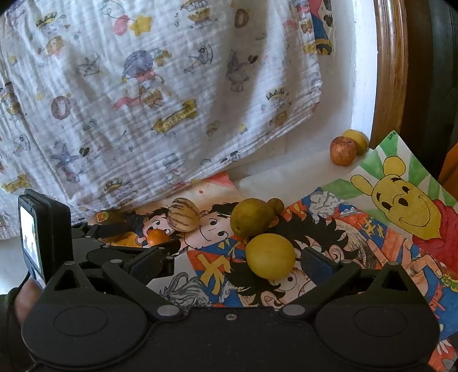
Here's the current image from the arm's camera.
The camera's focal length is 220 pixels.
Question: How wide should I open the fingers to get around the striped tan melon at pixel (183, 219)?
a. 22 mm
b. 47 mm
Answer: b.

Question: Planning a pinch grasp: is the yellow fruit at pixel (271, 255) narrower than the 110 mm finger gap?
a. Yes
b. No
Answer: a.

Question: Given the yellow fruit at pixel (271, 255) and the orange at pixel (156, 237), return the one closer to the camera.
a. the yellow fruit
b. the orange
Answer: a.

